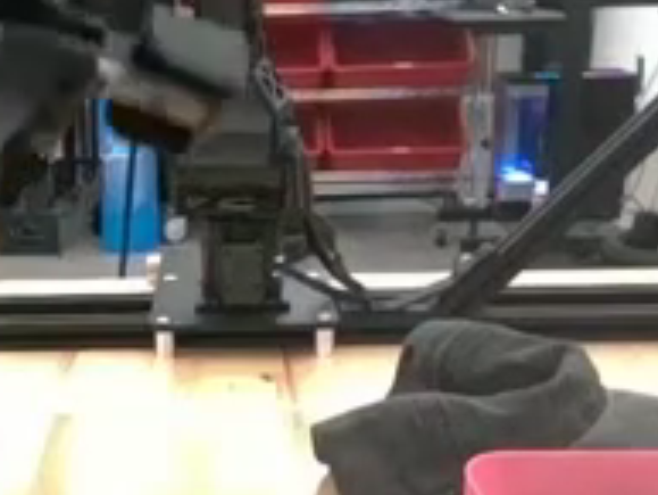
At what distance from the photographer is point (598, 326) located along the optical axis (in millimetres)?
822

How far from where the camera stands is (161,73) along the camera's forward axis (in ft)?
1.131

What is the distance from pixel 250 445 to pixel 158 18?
13.05 inches

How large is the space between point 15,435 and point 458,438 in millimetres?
255

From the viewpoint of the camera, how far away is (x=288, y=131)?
713 mm

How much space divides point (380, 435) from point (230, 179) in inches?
9.46

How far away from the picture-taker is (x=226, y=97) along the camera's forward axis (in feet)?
1.157

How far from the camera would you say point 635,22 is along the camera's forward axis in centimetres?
376.4

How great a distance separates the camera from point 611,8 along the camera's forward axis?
374.0cm

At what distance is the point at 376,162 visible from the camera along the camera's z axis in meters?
3.715

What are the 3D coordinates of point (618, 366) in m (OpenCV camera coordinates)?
(0.185, 0.081, 0.763)

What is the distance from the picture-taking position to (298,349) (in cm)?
77.7

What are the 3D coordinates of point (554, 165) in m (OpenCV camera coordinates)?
(0.690, -0.244, 3.771)

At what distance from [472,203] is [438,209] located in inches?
4.30

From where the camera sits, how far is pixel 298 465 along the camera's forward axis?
59.3cm

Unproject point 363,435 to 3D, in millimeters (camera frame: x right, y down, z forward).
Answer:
(15, 91, 540)
